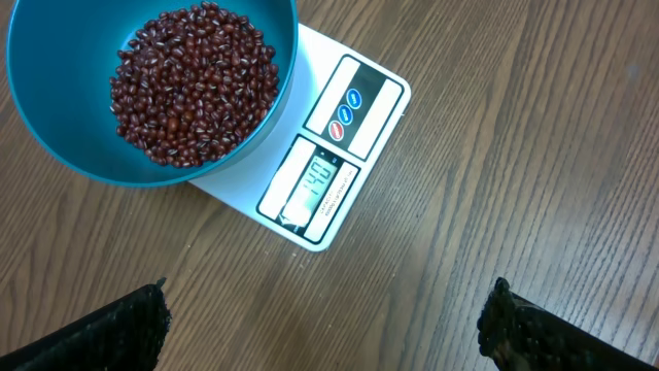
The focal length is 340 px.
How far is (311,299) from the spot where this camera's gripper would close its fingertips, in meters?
0.173

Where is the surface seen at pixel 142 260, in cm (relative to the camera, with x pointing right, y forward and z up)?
(-15.4, 27.1, -6.0)

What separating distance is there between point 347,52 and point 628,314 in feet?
0.950

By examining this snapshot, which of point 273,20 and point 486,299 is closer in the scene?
point 273,20

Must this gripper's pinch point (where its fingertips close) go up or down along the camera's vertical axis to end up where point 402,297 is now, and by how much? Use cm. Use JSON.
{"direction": "down", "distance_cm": 5.1}

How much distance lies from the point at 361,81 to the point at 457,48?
0.089 metres

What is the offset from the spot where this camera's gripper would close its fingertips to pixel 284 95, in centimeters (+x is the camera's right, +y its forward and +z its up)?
(-2.4, 8.5, 8.3)

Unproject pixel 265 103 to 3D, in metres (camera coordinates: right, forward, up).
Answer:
(-0.045, 0.226, 0.056)

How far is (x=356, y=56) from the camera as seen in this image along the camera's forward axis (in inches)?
10.28

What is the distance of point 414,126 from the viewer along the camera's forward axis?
0.887ft

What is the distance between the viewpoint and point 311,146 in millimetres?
255

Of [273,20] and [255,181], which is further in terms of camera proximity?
[255,181]

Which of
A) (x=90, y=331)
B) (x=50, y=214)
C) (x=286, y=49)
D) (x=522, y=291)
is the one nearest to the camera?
(x=90, y=331)

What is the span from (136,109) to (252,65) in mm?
86

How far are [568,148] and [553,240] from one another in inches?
2.89

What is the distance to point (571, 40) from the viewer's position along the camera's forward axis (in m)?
0.270

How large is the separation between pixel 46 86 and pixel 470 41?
0.302 meters

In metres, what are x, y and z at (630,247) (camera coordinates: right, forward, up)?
(0.227, 0.251, -0.046)

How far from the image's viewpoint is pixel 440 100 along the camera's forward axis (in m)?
0.272

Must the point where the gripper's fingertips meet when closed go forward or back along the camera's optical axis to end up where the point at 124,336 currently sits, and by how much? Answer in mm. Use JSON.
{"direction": "back", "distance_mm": 18}

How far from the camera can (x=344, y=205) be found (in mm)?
252

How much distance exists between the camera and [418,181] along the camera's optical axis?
265 millimetres

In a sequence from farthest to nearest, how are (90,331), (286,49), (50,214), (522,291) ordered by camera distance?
1. (50,214)
2. (522,291)
3. (286,49)
4. (90,331)

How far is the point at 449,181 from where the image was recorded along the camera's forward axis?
0.264 metres

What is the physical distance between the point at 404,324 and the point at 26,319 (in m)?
0.305

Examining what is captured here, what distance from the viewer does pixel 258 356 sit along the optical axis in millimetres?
257
